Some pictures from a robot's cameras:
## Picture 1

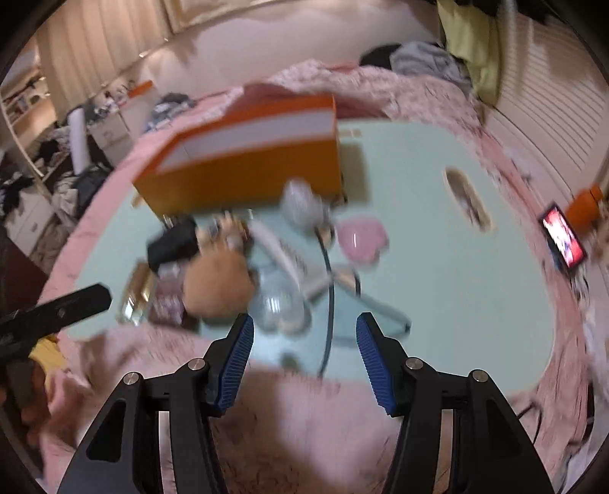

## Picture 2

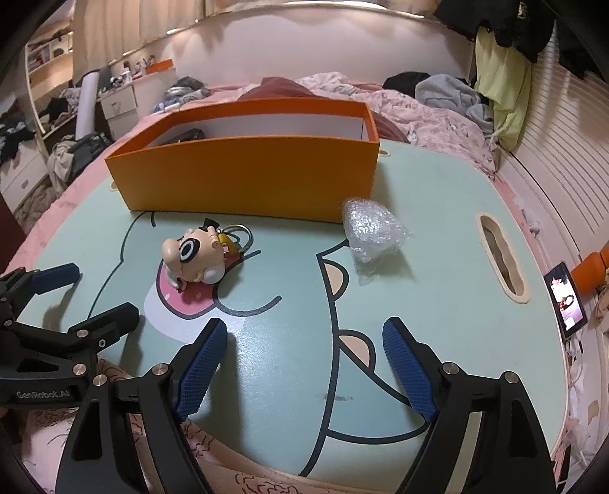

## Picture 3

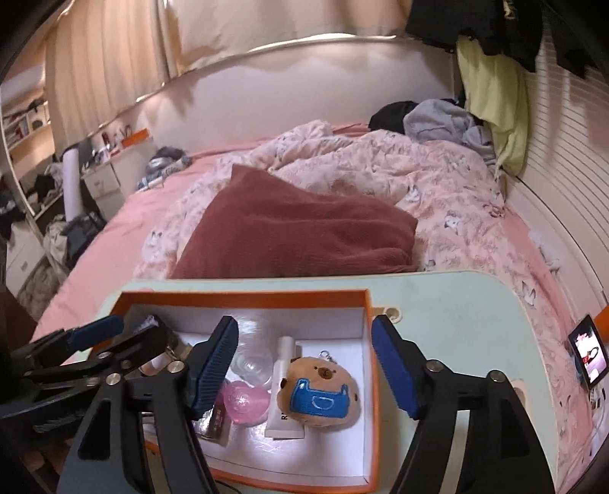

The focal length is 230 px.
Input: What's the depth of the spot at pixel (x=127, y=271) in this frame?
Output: 58.3 centimeters
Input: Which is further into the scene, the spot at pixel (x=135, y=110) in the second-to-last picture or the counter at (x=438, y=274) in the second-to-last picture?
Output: the spot at pixel (x=135, y=110) in the second-to-last picture
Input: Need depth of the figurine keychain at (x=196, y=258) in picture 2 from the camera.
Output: 12.0 centimeters
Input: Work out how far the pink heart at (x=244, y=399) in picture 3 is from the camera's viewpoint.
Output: 15.7 centimeters
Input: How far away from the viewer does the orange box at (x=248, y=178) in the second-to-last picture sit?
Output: 15.1 centimeters
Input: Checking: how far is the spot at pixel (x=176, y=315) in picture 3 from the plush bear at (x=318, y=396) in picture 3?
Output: 15.2 centimeters
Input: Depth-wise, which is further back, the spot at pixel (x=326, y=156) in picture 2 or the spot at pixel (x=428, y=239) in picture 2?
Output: the spot at pixel (x=428, y=239) in picture 2
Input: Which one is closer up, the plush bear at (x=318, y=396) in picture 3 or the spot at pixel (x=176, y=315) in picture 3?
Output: the plush bear at (x=318, y=396) in picture 3
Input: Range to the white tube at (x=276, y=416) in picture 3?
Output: 14.1 centimeters
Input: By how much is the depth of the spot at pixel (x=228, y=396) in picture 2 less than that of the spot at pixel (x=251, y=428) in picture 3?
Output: 4.5 centimeters
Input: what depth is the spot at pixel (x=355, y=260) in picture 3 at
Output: 24.8 centimeters
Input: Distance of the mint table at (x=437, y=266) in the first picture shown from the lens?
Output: 17.1 centimeters
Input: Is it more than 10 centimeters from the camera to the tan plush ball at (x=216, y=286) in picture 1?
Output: yes
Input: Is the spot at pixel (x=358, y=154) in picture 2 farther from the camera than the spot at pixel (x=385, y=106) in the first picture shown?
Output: no
